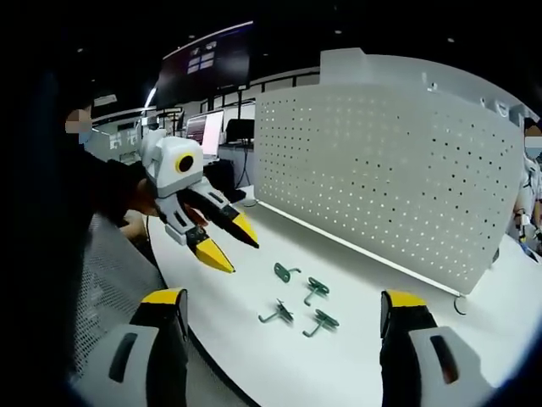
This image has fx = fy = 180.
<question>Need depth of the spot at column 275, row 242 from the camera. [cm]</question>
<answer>42 cm.</answer>
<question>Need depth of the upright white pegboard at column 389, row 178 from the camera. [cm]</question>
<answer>30 cm.</answer>
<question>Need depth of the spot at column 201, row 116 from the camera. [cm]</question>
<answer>78 cm.</answer>
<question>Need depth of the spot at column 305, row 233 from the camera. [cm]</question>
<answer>45 cm.</answer>
